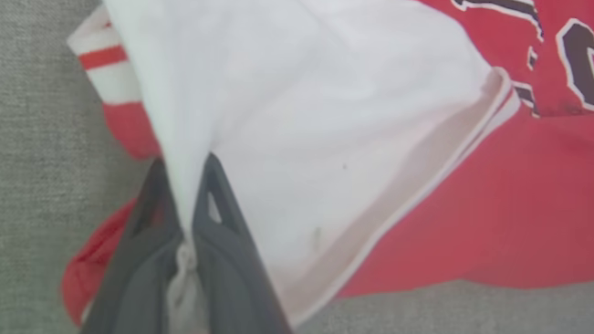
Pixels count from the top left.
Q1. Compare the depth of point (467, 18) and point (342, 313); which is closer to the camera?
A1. point (342, 313)

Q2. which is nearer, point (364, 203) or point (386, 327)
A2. point (364, 203)

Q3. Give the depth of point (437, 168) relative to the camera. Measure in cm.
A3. 16.8

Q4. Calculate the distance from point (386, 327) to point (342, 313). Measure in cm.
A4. 2.1

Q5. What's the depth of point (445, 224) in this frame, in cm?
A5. 18.2

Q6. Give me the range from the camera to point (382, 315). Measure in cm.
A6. 17.8

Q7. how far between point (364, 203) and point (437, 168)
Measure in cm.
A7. 3.2

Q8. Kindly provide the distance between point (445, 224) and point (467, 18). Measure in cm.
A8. 8.7

